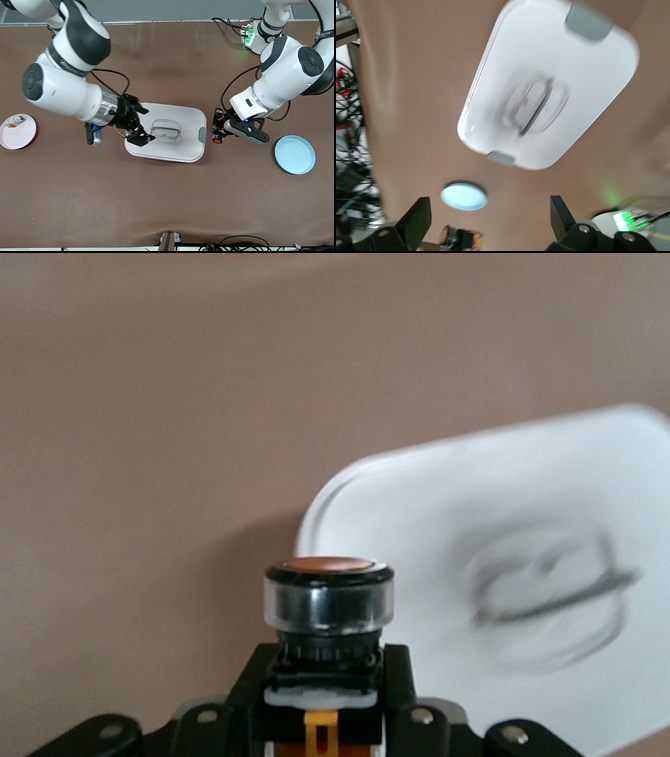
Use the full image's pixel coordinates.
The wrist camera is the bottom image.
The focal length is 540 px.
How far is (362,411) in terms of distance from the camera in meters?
0.500

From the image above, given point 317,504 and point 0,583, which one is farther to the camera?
point 0,583

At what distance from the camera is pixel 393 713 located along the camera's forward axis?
0.400ft

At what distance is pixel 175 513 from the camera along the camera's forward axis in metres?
0.454

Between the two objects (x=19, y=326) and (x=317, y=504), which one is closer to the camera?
(x=317, y=504)

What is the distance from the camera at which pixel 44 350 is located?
439 millimetres

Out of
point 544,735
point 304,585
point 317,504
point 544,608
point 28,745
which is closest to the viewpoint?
point 544,735

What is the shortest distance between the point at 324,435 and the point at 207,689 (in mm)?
238

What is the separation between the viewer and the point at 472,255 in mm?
542

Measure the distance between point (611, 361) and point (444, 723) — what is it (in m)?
0.580

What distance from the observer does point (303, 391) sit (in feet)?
1.602

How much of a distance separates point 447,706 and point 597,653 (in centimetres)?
29.5

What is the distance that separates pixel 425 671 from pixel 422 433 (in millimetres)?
249

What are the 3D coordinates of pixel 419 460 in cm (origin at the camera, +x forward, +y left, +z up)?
(34.7, -5.6, 2.9)

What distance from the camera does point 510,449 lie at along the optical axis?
0.366 meters

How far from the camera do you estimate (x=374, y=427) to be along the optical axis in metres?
0.502

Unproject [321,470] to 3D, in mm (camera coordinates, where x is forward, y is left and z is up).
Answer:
(487, 11, 32)

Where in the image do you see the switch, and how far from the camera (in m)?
(326, 598), 0.134 m
